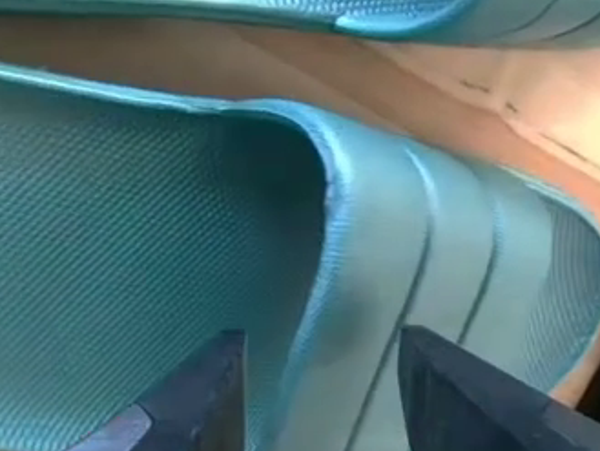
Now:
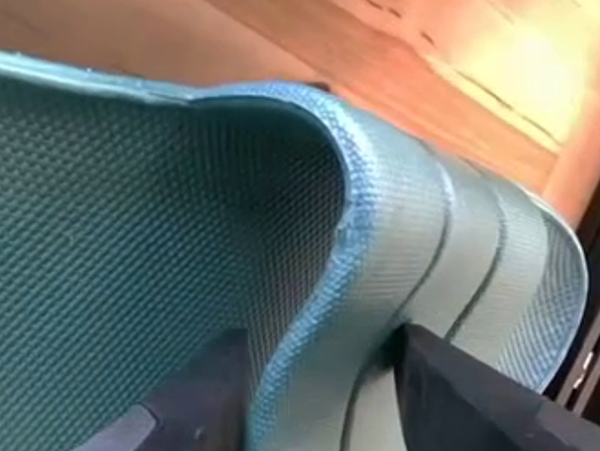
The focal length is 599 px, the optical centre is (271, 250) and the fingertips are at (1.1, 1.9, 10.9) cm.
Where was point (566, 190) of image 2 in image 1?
out of view
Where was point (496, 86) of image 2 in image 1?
[574, 143]
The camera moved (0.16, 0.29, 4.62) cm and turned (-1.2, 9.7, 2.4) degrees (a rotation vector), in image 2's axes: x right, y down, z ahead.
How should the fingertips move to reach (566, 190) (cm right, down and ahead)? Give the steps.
Match in image 1: out of view, so can't triangulate
Depth: about 20.5 cm
Right of the camera = (x - centre x) * depth / focal length = (566 - 271) * 20.5 / 599 = 10.1 cm
Down from the camera = (y - centre y) * depth / focal length = (190 - 250) * 20.5 / 599 = -2.1 cm
From the fingertips = (right, down, depth) - fingertips = (10.1, -2.1, 20.5) - (1.1, 1.9, 10.9) = (9.0, -4.0, 9.6) cm
Between the fingers? no
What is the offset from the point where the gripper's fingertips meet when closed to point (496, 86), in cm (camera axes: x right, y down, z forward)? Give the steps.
Match in image 1: (574, 143)
Lens distortion: small
Without the rotation = (574, 143) rotated by (1.2, -9.7, -2.4) degrees = (452, 128)
Shift in x = 452 - 496 = -44 px
Pixels from centre = 452 - 271 = 181 px
Depth = (focal length * move right - pixels from centre * move ahead) / shift = (599 * 0.16 - 181 * 4.62) / (-44) = (95.84 - 836.22) / (-44) = -740.38 / (-44) = 16.8 cm
Right of the camera = (x - centre x) * depth / focal length = (496 - 271) * 16.8 / 599 = 6.3 cm
Down from the camera = (y - centre y) * depth / focal length = (86 - 250) * 16.8 / 599 = -4.6 cm
From the fingertips = (right, down, depth) - fingertips = (6.3, -4.6, 16.8) - (1.1, 1.9, 10.9) = (5.2, -6.5, 5.9) cm
Between the fingers? no
